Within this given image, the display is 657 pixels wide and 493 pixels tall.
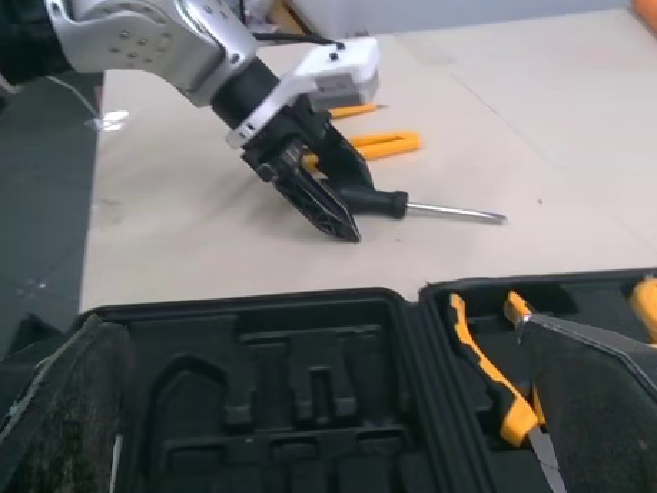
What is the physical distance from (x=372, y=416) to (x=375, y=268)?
0.420ft

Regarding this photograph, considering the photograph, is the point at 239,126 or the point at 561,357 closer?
the point at 561,357

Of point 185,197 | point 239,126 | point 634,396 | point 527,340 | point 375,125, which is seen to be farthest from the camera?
point 375,125

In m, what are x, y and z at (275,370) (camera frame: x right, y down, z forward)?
(-0.029, 0.066, 0.297)

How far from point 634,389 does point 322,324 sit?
10.19 inches

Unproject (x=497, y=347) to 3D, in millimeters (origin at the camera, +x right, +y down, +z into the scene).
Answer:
(88, 53, 299)

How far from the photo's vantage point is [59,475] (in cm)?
6.4

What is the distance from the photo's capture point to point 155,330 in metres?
0.31

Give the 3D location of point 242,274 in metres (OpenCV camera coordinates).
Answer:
(-0.058, 0.019, 0.377)

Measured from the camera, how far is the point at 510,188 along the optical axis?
0.46 m

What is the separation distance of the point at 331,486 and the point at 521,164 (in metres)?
0.34

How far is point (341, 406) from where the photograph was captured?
0.902 feet

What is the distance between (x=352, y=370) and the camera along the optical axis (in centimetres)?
29.5

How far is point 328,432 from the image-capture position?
0.27 m

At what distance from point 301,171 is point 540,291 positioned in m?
0.17

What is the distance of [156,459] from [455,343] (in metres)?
0.16

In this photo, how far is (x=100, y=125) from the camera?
55.5 centimetres

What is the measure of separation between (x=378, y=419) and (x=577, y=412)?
19.7cm

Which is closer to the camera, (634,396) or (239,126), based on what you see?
(634,396)

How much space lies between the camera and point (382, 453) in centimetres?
25.7

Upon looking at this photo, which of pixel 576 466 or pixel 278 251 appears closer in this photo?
pixel 576 466

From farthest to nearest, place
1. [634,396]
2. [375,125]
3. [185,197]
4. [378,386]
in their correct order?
[375,125], [185,197], [378,386], [634,396]

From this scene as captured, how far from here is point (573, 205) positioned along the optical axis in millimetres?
443
